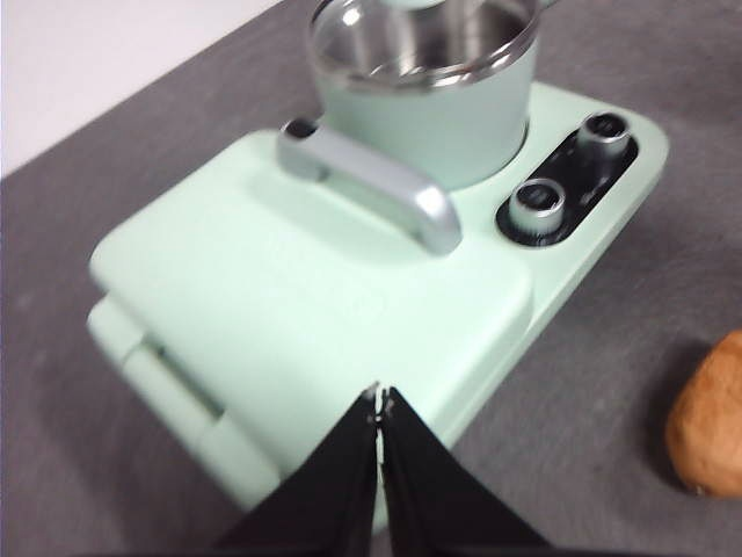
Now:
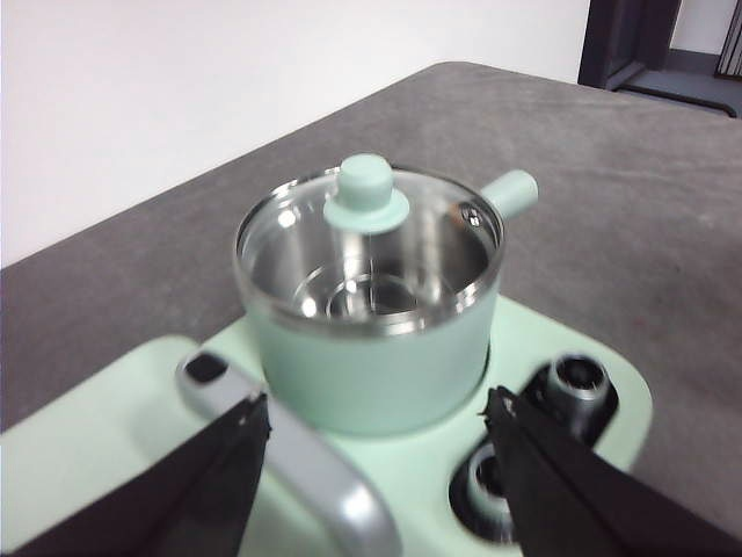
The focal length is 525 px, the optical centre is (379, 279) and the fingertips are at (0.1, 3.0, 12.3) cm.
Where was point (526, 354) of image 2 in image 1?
[560, 124]
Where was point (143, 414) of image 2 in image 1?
[254, 180]
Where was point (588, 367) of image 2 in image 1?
[614, 120]
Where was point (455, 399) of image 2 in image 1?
[498, 157]
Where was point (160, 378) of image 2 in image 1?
[261, 156]
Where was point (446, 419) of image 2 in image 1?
[492, 176]
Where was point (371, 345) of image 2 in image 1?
[427, 95]
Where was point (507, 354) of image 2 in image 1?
[543, 127]
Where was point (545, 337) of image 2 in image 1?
[576, 108]
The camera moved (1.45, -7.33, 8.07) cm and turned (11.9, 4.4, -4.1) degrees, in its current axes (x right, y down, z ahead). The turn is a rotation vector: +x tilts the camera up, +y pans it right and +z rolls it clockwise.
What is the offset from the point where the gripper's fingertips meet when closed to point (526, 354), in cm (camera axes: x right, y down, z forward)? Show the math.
In image 1: (560, 124)
Lens distortion: small
Without the rotation = (560, 124) rotated by (-11.9, -4.4, 4.1) degrees = (517, 250)
Shift in y = 250 - 354 = -104 px
Pixels from centre = 250 - 279 = -29 px
Depth = (focal length * move down - pixels from centre * move ahead) / shift = (525 * (-7.33) - (-29) * 8.07) / (-104) = (-3848.25 - (-234.03)) / (-104) = -3614.22 / (-104) = 34.8 cm
Right of the camera = (x - centre x) * depth / focal length = (526 - 379) * 34.8 / 525 = 9.7 cm
Down from the camera = (y - centre y) * depth / focal length = (354 - 279) * 34.8 / 525 = 5.0 cm
Offset = (right, down, depth) - fingertips = (9.7, 5.0, 34.8) - (0.1, 3.0, 12.3) = (9.6, 2.0, 22.5) cm
If I closed now, would that point be between the fingertips? no
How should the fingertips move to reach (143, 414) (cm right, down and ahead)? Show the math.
In image 1: (254, 180)
Lens distortion: small
Without the rotation = (254, 180) rotated by (-11.9, -4.4, 4.1) degrees = (217, 279)
Shift in y = 279 - 414 = -135 px
Pixels from centre = 279 - 279 = 0 px
Depth = (focal length * move down - pixels from centre * move ahead) / shift = (525 * (-7.33) - 0 * 8.07) / (-135) = (-3848.25 - 0) / (-135) = -3848.25 / (-135) = 28.5 cm
Right of the camera = (x - centre x) * depth / focal length = (143 - 379) * 28.5 / 525 = -12.8 cm
Down from the camera = (y - centre y) * depth / focal length = (414 - 279) * 28.5 / 525 = 7.3 cm
Offset = (right, down, depth) - fingertips = (-12.8, 7.3, 28.5) - (0.1, 3.0, 12.3) = (-12.9, 4.3, 16.2) cm
If I closed now, would that point be between the fingertips? no
